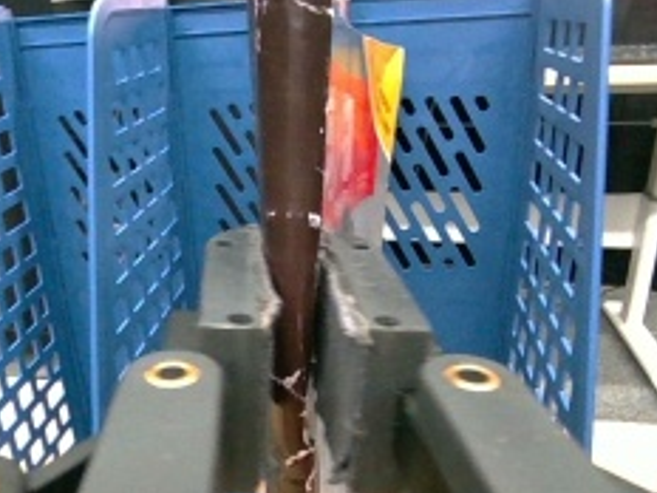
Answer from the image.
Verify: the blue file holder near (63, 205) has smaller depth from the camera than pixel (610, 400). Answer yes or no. Yes.
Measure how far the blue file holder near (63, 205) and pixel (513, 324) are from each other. About 9.3 in.
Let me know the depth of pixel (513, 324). About 12.0 in.
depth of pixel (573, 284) About 8.6 in.
